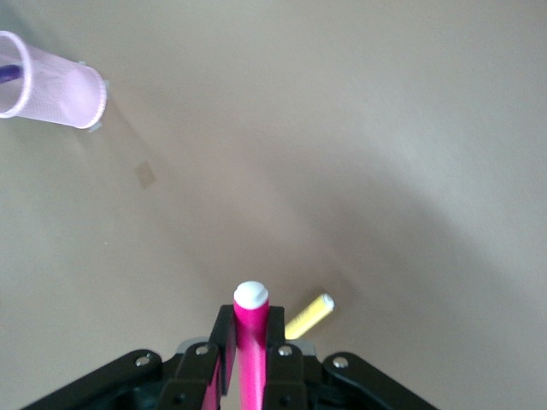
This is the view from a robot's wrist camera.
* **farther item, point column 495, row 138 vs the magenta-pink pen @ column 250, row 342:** Point column 495, row 138.
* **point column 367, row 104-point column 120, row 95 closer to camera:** Point column 367, row 104.
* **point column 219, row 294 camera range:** 38.5 cm.
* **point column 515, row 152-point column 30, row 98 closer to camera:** Point column 515, row 152.
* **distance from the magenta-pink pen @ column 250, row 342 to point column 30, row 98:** 36.2 cm.
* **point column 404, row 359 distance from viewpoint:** 31.9 cm.
